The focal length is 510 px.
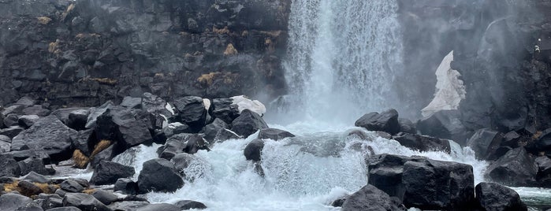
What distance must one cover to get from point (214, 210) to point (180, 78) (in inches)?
911

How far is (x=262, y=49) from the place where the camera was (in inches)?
1558

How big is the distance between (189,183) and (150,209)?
4.21 meters

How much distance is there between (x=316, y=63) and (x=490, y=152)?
57.0ft

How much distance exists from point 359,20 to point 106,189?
962 inches

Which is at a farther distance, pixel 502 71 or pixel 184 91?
pixel 184 91

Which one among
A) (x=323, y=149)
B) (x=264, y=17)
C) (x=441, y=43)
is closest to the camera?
(x=323, y=149)

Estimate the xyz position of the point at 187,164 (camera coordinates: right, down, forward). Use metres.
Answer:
(-3.57, 2.37, 20.44)

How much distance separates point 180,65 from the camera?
39094 mm

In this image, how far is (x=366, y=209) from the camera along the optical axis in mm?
14695

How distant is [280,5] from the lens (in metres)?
39.9

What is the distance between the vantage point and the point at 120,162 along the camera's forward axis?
78.4 ft

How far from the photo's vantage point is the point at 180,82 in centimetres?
3888

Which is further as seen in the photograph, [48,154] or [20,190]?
[48,154]

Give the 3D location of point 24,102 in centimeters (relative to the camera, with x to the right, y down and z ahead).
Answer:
(-1842, -20, 3703)

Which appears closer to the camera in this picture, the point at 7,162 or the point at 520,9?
the point at 7,162

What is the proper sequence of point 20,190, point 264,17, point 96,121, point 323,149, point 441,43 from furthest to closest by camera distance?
point 264,17, point 441,43, point 96,121, point 323,149, point 20,190

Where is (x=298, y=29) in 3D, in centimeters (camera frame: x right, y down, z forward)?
(182, -606, 4025)

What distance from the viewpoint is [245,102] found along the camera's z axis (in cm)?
3284

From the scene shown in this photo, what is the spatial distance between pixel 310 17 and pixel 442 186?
26.1 meters

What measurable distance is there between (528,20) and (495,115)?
17.8ft

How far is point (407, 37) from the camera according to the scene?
35.7 metres

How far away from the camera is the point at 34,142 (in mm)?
25344
